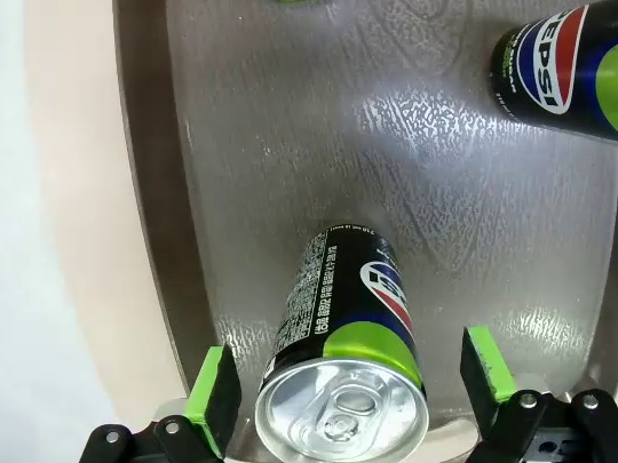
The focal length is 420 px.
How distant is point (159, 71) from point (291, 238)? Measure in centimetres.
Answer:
I'd say 11.3 cm.
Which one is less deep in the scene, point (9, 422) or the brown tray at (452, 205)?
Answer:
The brown tray at (452, 205) is closest.
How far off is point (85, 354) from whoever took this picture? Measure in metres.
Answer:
Its depth is about 0.276 m.
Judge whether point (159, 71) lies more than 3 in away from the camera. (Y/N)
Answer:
Y
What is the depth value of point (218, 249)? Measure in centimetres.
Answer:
Somewhere near 23.0 cm.
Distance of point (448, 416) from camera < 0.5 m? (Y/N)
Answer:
Y
